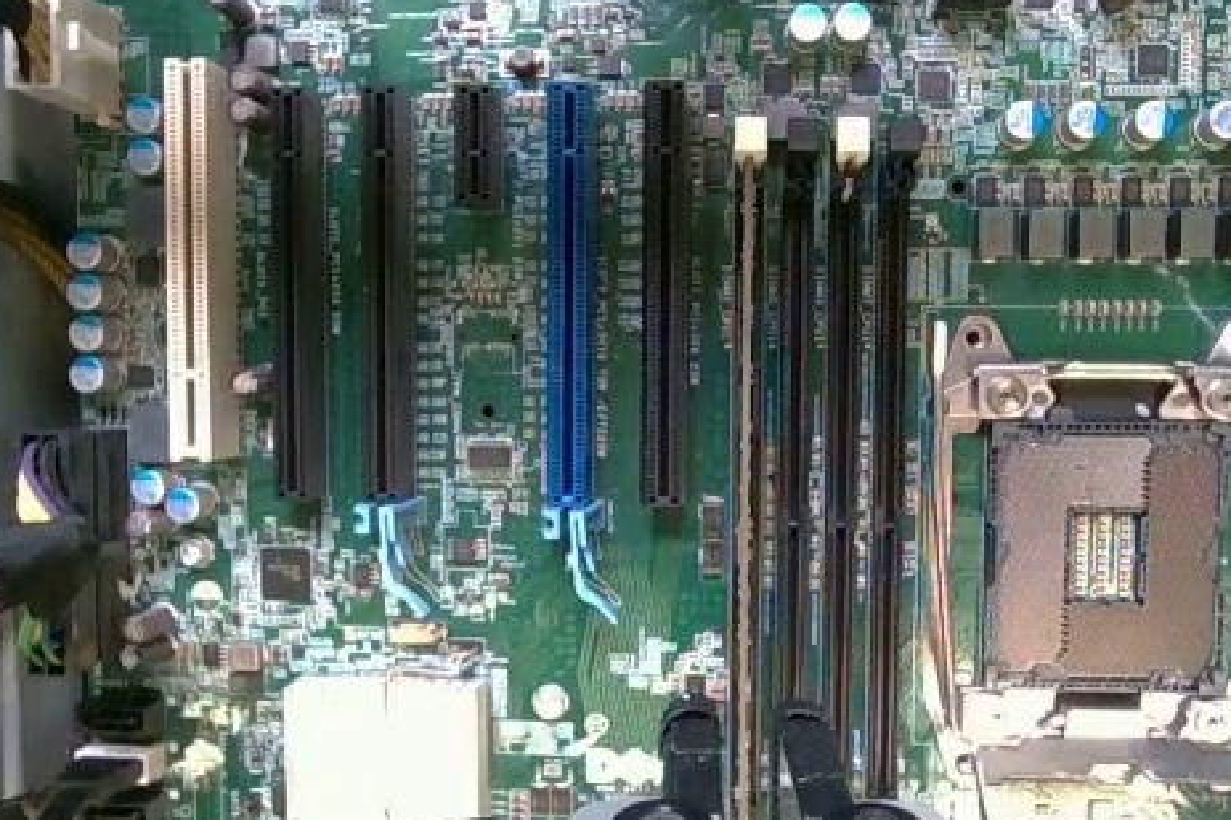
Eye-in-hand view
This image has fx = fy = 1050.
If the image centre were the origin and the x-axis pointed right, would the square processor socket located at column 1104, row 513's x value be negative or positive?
positive

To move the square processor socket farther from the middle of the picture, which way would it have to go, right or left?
right

